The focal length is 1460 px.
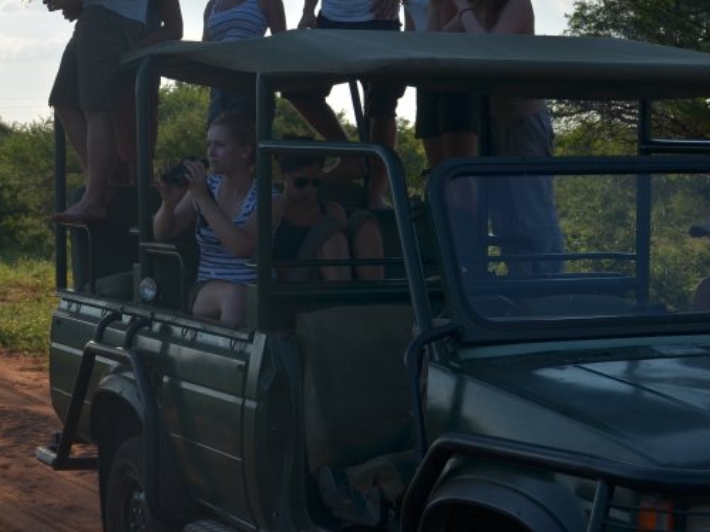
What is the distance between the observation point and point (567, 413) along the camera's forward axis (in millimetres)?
3400

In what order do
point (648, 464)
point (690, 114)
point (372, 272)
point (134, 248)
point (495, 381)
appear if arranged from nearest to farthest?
point (648, 464)
point (495, 381)
point (372, 272)
point (134, 248)
point (690, 114)

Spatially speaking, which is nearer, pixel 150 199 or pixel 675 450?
pixel 675 450

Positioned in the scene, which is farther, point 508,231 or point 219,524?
point 219,524

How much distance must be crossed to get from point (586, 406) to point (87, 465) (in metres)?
3.10

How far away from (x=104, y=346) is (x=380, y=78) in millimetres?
2050

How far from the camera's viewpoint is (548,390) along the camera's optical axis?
3.57 m

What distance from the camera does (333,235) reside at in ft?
16.6

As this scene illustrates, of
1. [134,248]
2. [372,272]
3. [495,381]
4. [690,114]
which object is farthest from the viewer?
[690,114]

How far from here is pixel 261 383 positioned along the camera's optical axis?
14.8 feet

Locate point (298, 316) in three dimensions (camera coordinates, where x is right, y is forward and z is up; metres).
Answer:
(-0.18, 4.62, -0.16)

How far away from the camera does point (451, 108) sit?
5.55 m

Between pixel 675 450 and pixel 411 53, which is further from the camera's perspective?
pixel 411 53

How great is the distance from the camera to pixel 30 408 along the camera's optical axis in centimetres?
983

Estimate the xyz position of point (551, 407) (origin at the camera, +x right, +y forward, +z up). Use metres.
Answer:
(0.46, 3.45, -0.33)

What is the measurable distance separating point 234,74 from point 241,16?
5.05 ft

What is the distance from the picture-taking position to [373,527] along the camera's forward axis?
447 centimetres

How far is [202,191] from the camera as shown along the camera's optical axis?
511 centimetres

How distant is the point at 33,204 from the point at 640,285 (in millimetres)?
22190

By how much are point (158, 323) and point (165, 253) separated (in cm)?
27

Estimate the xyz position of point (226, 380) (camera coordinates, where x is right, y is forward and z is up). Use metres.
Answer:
(-0.42, 4.75, -0.37)

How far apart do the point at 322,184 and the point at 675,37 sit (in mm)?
5519

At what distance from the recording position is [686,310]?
4.25 m
